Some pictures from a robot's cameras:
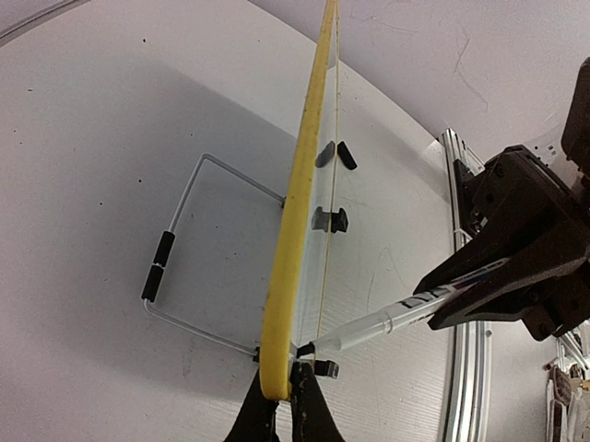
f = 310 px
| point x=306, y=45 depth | 544 mm |
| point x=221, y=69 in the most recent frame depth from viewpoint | 384 mm |
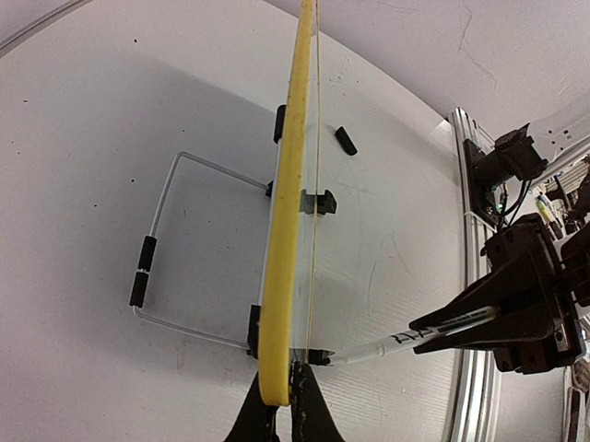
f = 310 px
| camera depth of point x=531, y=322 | 132 mm |
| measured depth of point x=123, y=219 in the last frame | 247 mm |
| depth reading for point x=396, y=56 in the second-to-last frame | 573 mm |
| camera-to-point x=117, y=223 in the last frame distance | 243 mm |
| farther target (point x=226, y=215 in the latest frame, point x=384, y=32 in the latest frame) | Point x=384, y=32 in the latest frame |
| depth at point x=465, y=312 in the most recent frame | 150 mm |
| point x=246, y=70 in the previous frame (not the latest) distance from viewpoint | 410 mm |
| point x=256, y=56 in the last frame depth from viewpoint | 425 mm |
